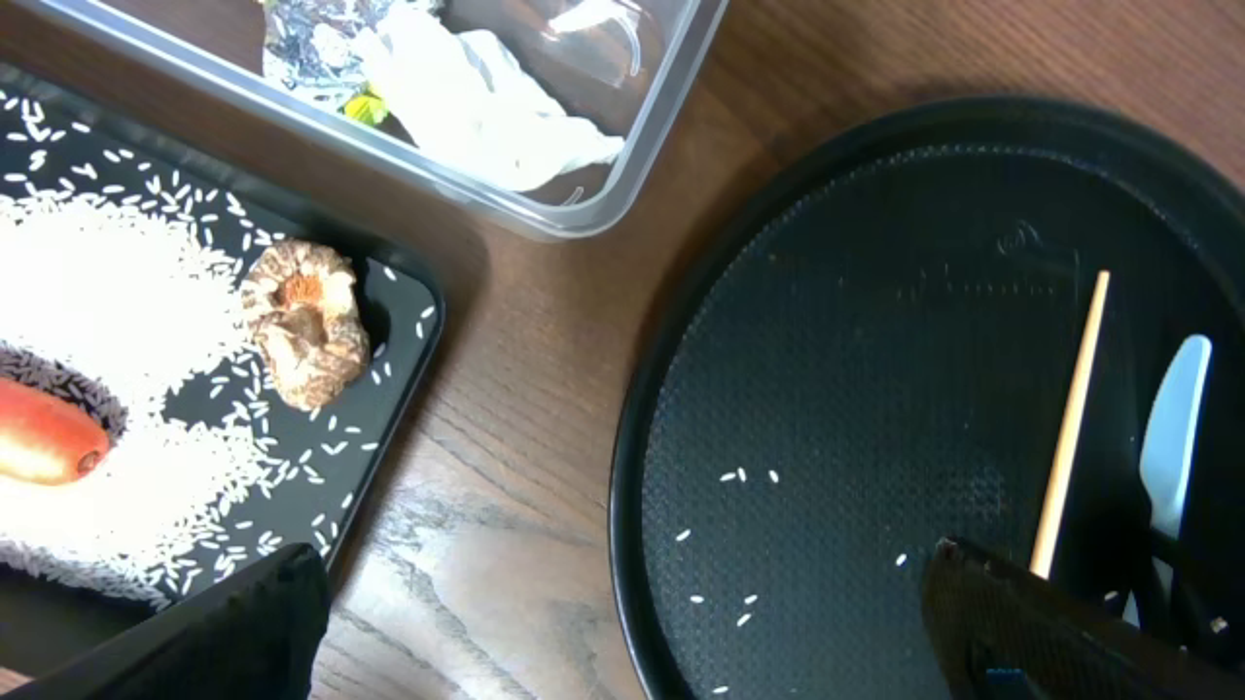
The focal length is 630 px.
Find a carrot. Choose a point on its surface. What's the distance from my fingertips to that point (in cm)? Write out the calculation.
Where the fingertips would meet: at (621, 574), depth ~ 9.5 cm
Carrot: at (53, 444), depth ~ 22.7 cm
Forward = object depth - fingertip depth = 22.7 - 9.5 = 13.2 cm
Right of the fingertips ~ -20.8 cm
Down from the fingertips ~ 0.0 cm
Distance = sqrt(forward**2 + right**2 + down**2) = sqrt(13.2**2 + (-20.8)**2 + 0.0**2) = 24.6 cm
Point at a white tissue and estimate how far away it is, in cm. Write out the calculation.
Pixel: (491, 127)
Edge pixels: (434, 160), (515, 60)
Apparent size = sqrt((515 - 434)**2 + (160 - 60)**2) = 129 px
Physical size ~ 5.1 cm
Depth = focal length * physical size / apparent size = 630 * 5.1 / 129 = 24.9 cm
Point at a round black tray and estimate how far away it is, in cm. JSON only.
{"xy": [853, 370], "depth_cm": 28.5}
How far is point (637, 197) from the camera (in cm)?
27.8
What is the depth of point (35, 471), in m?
0.226
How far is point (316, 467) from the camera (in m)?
0.257
